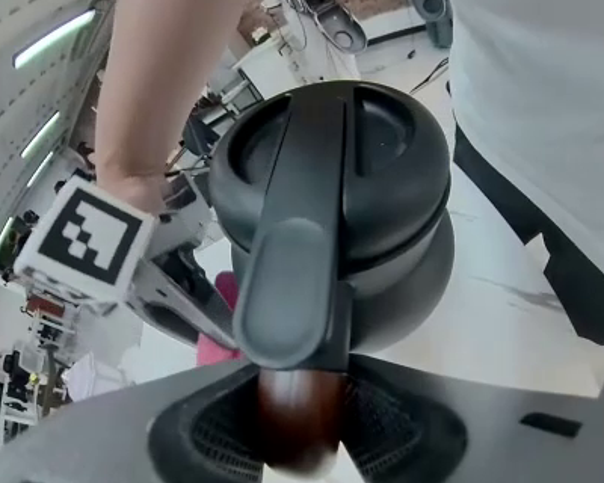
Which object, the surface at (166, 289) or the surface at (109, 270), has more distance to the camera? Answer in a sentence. The surface at (166, 289) is the more distant one.
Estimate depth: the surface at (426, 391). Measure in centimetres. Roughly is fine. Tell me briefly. Somewhere near 6 cm.
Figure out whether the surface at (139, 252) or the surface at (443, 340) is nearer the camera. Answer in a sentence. That would be the surface at (139, 252).
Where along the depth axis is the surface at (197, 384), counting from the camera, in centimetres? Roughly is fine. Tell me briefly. Roughly 7 cm.
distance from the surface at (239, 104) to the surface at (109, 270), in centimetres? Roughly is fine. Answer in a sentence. It comes to 377 cm.
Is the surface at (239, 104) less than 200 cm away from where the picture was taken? no
